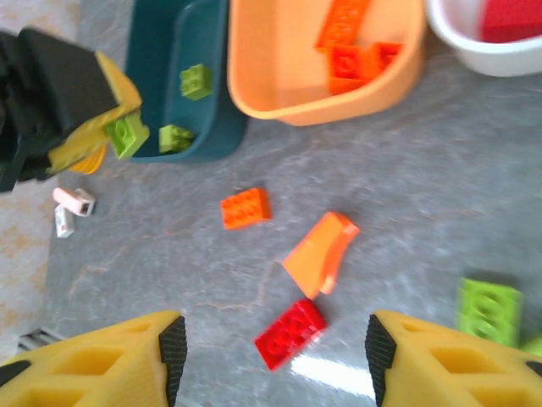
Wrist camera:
Operator: Give me the depth of the orange brick near column 246, row 208. Use cm. Just the number.
Robot: 33.2
Operator: How far does the orange wedge near column 320, row 253 lie from the point of view of this shot? Use cm. Just the number.
Robot: 26.8
Operator: Give the depth of point column 185, row 79 relative to the camera. Use cm. Just the number.
Robot: 40.2
Operator: distance the orange brick near column 246, row 208 and the red brick near column 290, row 333
Use cm. Just the number.
Robot: 12.5
Operator: Tell me the distance from the viewpoint to point column 233, row 136. Use cm. Just the number.
Robot: 34.9
Operator: what's the real distance the orange wedge near column 320, row 253 to point column 417, row 382
Use cm. Just the number.
Robot: 20.5
